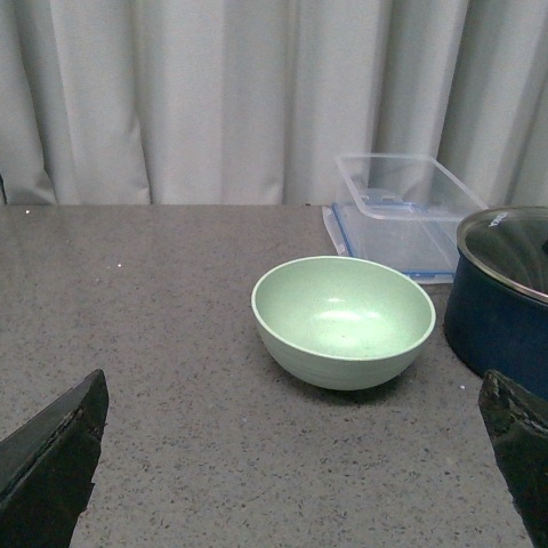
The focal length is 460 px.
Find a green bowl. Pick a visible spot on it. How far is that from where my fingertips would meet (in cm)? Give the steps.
Where the fingertips would meet: at (282, 382), depth ≈ 10.0 cm
Green bowl: at (344, 321), depth ≈ 40.2 cm
Forward = object depth − fingertip depth = 40.2 − 10.0 = 30.2 cm
Right of the fingertips ≈ 7.8 cm
Down from the fingertips ≈ 1.4 cm
Total distance = √(forward² + right² + down²) = √(30.2² + 7.8² + 1.4²) = 31.2 cm
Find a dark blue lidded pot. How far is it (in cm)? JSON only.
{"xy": [538, 309], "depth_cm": 30.0}
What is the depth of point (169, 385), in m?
0.35
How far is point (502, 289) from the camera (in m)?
0.32
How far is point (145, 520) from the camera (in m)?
0.26
